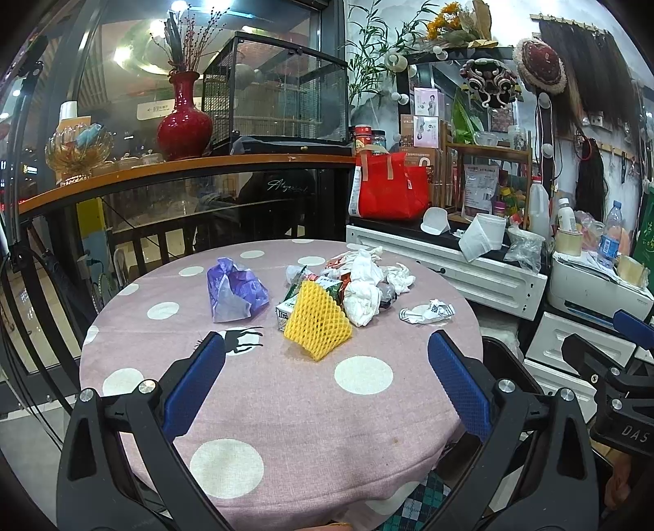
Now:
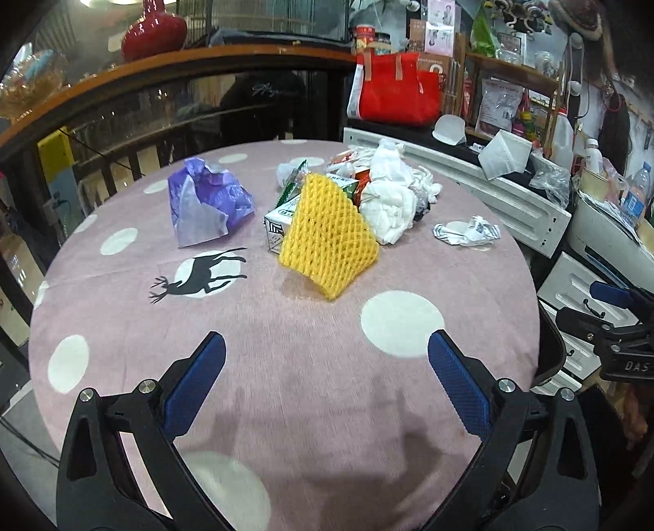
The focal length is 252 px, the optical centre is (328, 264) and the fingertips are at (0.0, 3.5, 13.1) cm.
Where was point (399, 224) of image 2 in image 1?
[369, 312]
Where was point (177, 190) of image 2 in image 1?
[215, 282]
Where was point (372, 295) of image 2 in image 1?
[344, 359]
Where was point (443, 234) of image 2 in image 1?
[406, 316]
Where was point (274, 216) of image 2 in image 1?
[282, 307]
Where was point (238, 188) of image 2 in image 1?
[258, 284]
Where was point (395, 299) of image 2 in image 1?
[360, 361]
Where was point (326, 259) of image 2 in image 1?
[313, 335]
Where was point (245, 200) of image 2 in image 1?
[262, 293]
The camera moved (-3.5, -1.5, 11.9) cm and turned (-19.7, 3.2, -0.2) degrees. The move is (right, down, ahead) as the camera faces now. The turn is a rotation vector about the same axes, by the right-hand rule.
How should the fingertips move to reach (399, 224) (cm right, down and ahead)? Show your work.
Match in image 1: (369, 312)
Lens distortion: small
Without the rotation = (369, 312) rotated by (19.7, -3.2, 0.2) degrees = (354, 225)
Disparity in x = 354 - 399 = -45 px
Pixels from centre = 354 - 328 = 26 px
Depth = (focal length * move right - pixels from centre * move ahead) / disparity = (252 * (-3.5) - 26 * 11.9) / (-45) = (-882 - 309.4) / (-45) = -1191.4 / (-45) = 26.5 cm
Right of the camera: about 7.8 cm
Down from the camera: about -4.3 cm
From the fingertips = (right, down, depth) - fingertips = (7.8, -4.3, 26.5) - (0.0, 3.5, 13.1) = (7.8, -7.8, 13.4) cm
Would the fingertips close on that exact spot? no
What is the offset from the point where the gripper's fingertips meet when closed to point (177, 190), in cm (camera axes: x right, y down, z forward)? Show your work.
Match in image 1: (215, 282)
Lens distortion: too large to triangulate
Depth: about 22.9 cm
Right of the camera: about -16.4 cm
Down from the camera: about -8.1 cm
From the fingertips = (right, down, depth) - fingertips = (-16.4, -8.1, 22.9) - (0.0, 3.5, 13.1) = (-16.4, -11.6, 9.8) cm
Would the fingertips close on that exact spot? no
